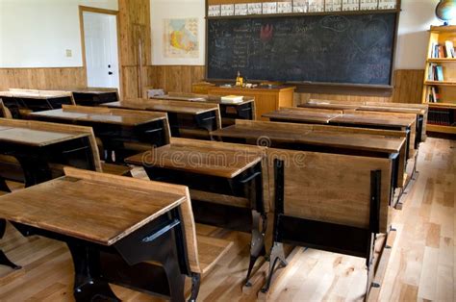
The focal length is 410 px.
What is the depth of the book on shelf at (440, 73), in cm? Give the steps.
Opposite edges: (438, 65), (440, 81)
Physical size ≈ 23.9 cm
Size in pixels = √((440 - 438)² + (81 - 65)²) = 16 px
Depth = focal length · physical size / size in pixels = 410 · 23.9 / 16 = 612.4 cm
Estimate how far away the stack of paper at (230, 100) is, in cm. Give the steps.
Opposite edges: (220, 99), (243, 99)
Physical size ≈ 25.8 cm
Size in pixels = 243 - 220 = 23 px
Depth = focal length · physical size / size in pixels = 410 · 25.8 / 23 = 459.9 cm
